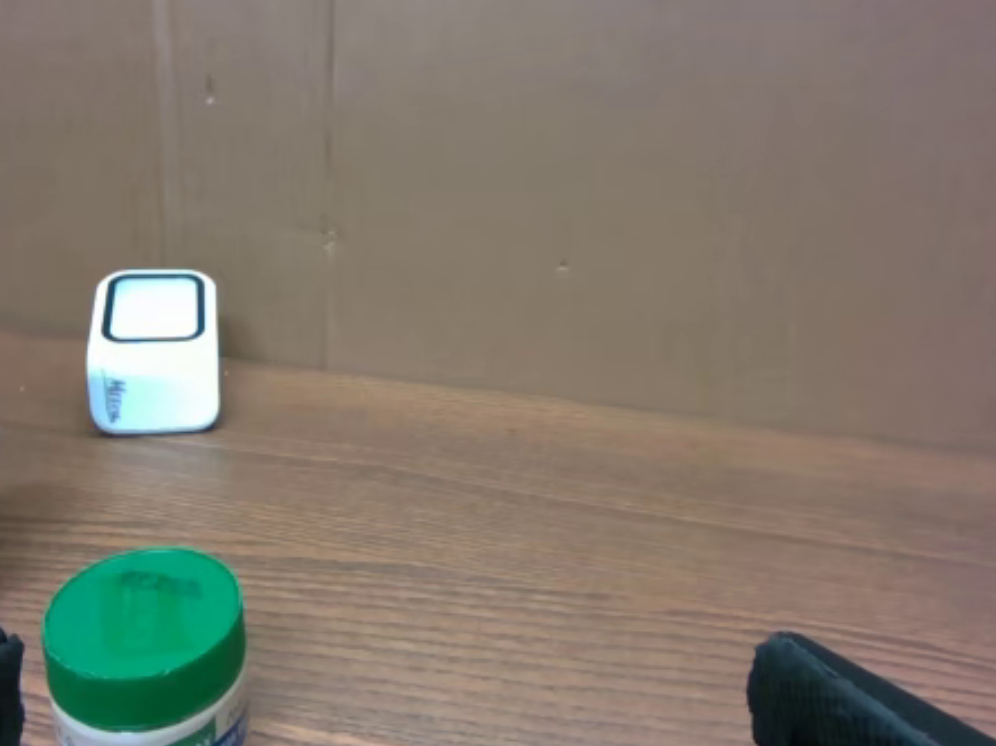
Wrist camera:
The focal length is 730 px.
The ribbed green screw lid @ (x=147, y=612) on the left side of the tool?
yep
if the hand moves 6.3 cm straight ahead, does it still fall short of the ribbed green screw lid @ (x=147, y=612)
yep
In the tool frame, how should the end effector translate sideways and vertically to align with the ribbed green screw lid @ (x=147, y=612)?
left: 8.7 cm, then down: 9.7 cm
